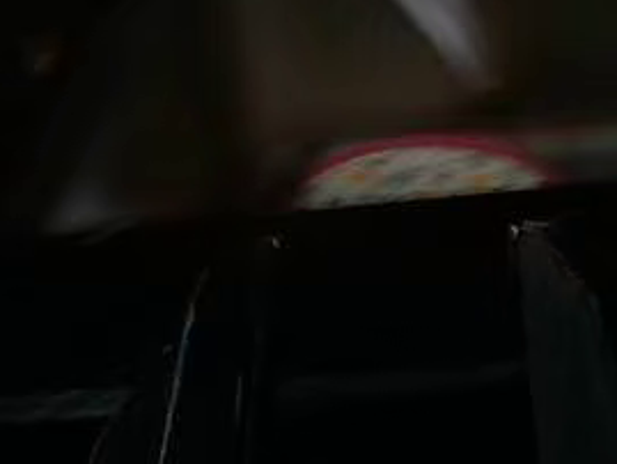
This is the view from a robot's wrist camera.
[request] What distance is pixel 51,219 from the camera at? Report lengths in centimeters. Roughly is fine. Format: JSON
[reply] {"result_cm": 30}
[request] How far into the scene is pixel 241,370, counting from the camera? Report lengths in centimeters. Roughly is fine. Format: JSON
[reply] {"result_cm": 8}
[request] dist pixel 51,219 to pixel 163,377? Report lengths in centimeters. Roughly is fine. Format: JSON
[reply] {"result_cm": 23}
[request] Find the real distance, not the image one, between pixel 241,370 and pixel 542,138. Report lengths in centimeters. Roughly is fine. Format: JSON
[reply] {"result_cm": 55}
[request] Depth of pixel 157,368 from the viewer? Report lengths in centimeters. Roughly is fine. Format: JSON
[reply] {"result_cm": 8}
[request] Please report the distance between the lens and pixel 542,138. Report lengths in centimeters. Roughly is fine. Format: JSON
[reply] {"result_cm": 61}
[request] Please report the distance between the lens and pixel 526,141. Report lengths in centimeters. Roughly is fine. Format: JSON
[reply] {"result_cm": 61}
